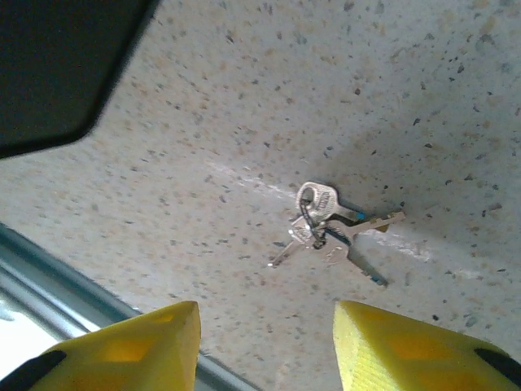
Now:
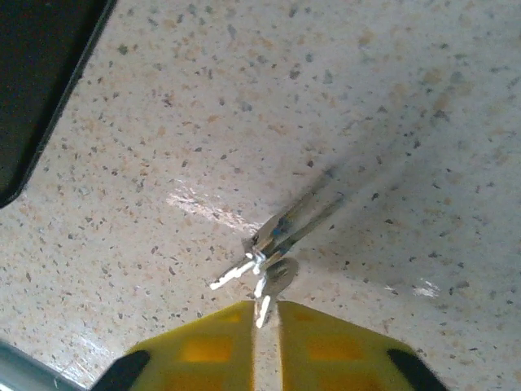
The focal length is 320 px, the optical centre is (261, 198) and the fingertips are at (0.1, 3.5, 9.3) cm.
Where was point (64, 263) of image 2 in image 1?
[127, 194]
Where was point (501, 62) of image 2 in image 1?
out of view
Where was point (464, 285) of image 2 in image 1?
[497, 207]
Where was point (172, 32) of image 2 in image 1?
out of view
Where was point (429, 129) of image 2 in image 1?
[474, 53]
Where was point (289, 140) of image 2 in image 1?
[340, 69]
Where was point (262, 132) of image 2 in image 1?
[315, 63]
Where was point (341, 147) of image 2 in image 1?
[387, 74]
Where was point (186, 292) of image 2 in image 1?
[235, 218]
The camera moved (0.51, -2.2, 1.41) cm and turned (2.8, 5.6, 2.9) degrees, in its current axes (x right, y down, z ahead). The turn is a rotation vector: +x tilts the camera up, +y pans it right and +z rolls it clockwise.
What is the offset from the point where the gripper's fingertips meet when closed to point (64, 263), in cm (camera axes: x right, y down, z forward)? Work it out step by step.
Match in image 1: (127, 194)
Lens distortion: small
Without the rotation = (127, 194) rotated by (-2.8, -5.6, -2.9) degrees = (89, 218)
Disparity in y = 218 - 263 = -45 px
Pixels from centre = 218 - 198 = 20 px
Depth = (focal length * move down - pixels from centre * move ahead) / disparity = (320 * (-2.2) - 20 * 1.41) / (-45) = (-704 - 28.2) / (-45) = -732.2 / (-45) = 16.3 cm
Right of the camera ~ -10.2 cm
Down from the camera ~ 3.3 cm
From the fingertips = (right, down, depth) - fingertips = (-10.2, 3.3, 16.3) - (0.1, 3.5, 9.3) = (-10.3, -0.2, 7.0) cm
Between the fingers? no
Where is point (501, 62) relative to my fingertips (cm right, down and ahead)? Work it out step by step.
Match in image 1: out of view, so can't triangulate
Estimated depth ~ 7.7 cm
Right of the camera = (x - centre x) * depth / focal length = (501 - 261) * 7.7 / 320 = 5.8 cm
Down from the camera = (y - centre y) * depth / focal length = (62 - 198) * 7.7 / 320 = -3.3 cm
From the fingertips = (right, down, depth) - fingertips = (5.8, -3.3, 7.7) - (0.1, 3.5, 9.3) = (5.7, -6.8, -1.6) cm
Between the fingers? no
